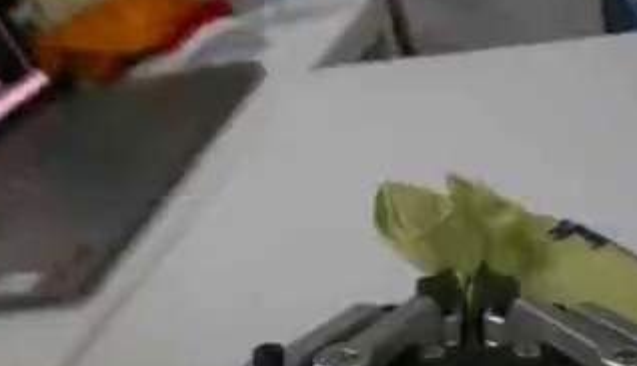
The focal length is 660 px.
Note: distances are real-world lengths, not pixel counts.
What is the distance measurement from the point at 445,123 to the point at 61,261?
281mm

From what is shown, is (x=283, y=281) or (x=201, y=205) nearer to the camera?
(x=283, y=281)

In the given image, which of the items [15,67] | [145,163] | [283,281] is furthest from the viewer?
[15,67]

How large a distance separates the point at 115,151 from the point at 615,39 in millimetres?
448

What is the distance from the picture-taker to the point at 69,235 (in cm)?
49.1

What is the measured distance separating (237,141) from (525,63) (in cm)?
25.8

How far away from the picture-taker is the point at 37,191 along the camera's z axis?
57.1cm

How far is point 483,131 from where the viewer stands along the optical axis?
477 mm

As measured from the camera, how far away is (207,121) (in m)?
0.609

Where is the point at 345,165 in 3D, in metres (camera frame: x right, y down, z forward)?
(0.021, -0.014, 0.492)

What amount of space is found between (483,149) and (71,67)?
60.0 cm

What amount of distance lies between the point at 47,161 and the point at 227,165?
0.584 feet

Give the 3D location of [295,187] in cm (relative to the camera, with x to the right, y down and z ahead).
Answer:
(-1.5, 0.2, 48.4)

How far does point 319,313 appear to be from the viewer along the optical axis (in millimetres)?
362

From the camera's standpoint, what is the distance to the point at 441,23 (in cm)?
195.5

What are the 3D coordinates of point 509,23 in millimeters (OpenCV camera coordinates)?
(568, -476, 1880)

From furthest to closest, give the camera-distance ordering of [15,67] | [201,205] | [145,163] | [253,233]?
[15,67] → [145,163] → [201,205] → [253,233]

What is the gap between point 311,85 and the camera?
2.120 ft

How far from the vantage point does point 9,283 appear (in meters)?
0.457

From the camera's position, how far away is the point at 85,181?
1.853 ft

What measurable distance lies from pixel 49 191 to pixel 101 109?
163 mm

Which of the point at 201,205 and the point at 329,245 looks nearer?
the point at 329,245
